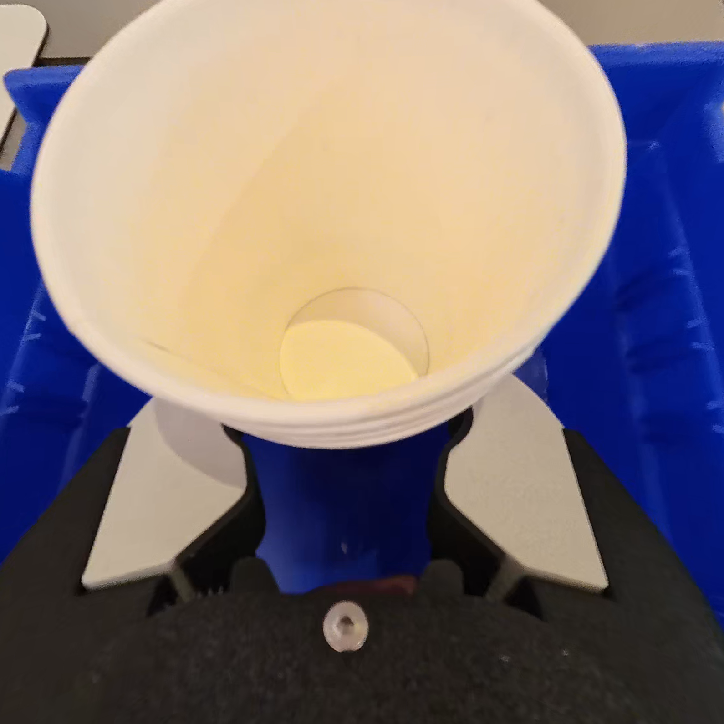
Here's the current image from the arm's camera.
viewer distance to the blue bin @ (694,313)	10.8 cm
pixel (465,578) vs pixel (379,299) farther	pixel (379,299)
pixel (524,390) ↔ the blue bin @ (694,313) distance	5.5 cm
